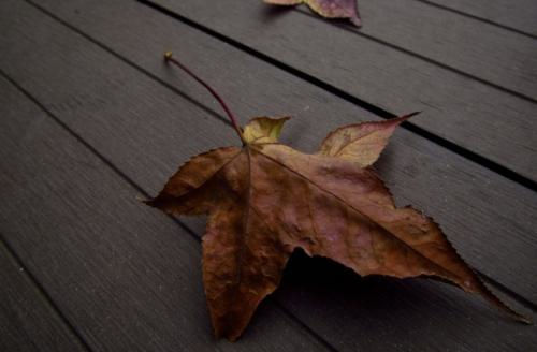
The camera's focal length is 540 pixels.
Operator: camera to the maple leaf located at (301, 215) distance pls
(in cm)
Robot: 16.0 cm
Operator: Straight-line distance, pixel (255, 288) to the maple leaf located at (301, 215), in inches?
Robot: 1.0 in
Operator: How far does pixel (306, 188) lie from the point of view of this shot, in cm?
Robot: 16.1 cm
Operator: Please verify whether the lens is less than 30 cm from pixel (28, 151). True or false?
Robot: true
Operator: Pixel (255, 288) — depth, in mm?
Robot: 157 mm
